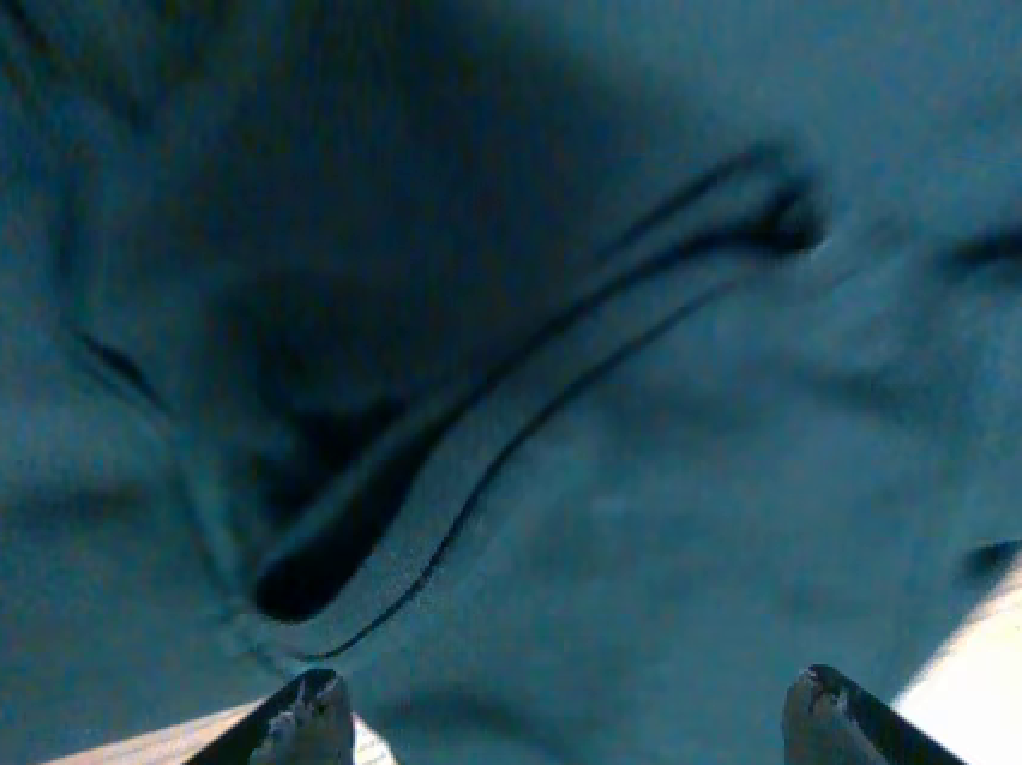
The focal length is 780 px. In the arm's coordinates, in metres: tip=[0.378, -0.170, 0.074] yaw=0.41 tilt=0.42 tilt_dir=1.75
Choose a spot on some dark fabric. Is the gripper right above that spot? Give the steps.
Dark fabric: pixel (800, 286)
Where the gripper would land: (528, 566)
Error right in the picture: about 0.060 m
Error up in the picture: about 0.063 m
Picture right, in the arm's axes = (cos(yaw), sin(yaw)) = (cos(0.41), sin(0.41)) = (0.917, 0.399)
Picture up, in the arm's axes = (-sin(yaw), cos(yaw)) = (-0.399, 0.917)
Move = error right * picture right + error up * picture up = 0.060 * (0.917, 0.399) + 0.063 * (-0.399, 0.917) = (0.030, 0.082) m
Target = tip + move = (0.378, -0.170) + (0.030, 0.082) = (0.408, -0.088) m
Distance to move = sqrt(0.030^2 + 0.082^2) = 0.087 m
Lined up (within 0.02 m)? 0.087 >= 0.02, so no
